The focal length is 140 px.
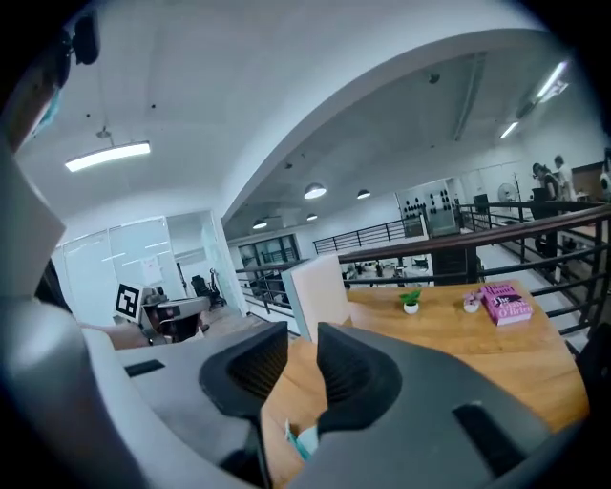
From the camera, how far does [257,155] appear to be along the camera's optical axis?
1399 millimetres

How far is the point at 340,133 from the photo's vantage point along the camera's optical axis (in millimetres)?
2521

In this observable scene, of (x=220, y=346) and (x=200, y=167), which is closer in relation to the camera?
(x=220, y=346)

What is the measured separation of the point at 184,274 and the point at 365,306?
468.7 centimetres

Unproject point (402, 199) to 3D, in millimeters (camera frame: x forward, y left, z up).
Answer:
(4738, -3684, 1945)

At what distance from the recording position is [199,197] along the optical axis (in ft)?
7.47

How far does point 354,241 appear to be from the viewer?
19.734ft

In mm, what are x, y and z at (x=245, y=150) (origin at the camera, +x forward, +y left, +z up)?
(1536, 756, 1260)

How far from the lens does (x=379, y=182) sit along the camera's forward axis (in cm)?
451.2

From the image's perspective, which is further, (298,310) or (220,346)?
(298,310)

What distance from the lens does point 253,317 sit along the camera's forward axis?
2.58m

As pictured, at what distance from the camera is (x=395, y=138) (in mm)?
2788

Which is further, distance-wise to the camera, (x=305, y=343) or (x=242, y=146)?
(x=242, y=146)

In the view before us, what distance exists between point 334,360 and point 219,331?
3070 mm

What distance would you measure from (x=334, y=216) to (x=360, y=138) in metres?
3.50

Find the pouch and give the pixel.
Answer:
(304,441)

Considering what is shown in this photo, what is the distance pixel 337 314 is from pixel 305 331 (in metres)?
0.15

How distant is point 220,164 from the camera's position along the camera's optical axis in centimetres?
209.9
